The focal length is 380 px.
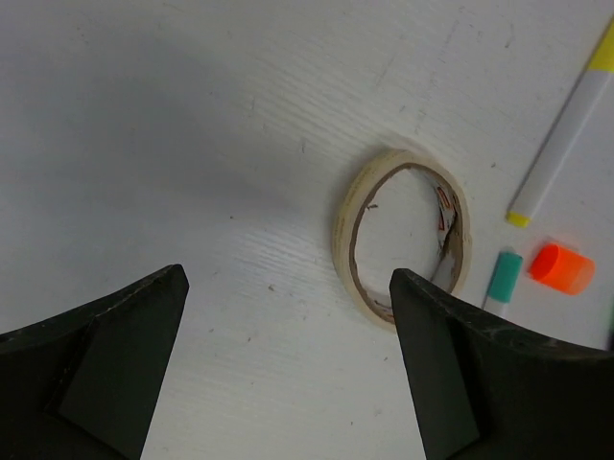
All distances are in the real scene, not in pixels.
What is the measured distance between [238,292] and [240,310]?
0.012 meters

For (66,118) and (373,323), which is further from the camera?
(373,323)

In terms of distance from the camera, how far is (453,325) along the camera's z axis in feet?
0.294

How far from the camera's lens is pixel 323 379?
245mm

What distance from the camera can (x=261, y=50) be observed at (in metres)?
0.177

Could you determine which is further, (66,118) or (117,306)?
(66,118)

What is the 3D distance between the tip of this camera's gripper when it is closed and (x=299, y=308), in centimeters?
8.1

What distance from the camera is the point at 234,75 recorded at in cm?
17.8

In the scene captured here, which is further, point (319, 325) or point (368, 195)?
point (319, 325)

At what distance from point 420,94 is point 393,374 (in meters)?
0.178

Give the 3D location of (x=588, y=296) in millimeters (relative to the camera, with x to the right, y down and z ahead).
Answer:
(202, 44, 261)

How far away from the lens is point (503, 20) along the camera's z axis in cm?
19.0

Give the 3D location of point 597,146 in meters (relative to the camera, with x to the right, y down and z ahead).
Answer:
(0.178, -0.052, 0.223)

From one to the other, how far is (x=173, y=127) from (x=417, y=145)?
5.02 inches

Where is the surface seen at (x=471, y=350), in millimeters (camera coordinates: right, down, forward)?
(37, 25, 80)

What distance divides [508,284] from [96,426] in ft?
0.762

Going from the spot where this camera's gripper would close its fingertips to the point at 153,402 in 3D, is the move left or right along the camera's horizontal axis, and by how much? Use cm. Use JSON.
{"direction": "left", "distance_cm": 4.3}

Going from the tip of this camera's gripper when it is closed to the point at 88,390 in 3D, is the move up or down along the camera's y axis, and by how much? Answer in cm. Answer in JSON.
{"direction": "down", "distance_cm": 1.9}

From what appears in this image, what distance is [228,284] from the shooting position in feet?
0.698

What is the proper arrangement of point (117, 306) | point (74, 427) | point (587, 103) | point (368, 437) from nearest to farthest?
point (74, 427) → point (117, 306) → point (587, 103) → point (368, 437)

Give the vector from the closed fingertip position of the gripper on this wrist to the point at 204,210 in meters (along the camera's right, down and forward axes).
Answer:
(-0.044, -0.029, 0.048)

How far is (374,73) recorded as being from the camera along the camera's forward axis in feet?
0.618

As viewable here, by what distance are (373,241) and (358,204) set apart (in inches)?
1.38

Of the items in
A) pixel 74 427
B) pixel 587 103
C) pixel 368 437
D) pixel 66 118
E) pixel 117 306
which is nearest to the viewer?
pixel 74 427

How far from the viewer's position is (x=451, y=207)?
20.5cm

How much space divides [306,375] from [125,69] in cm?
20.0

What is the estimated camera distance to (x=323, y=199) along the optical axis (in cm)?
20.6
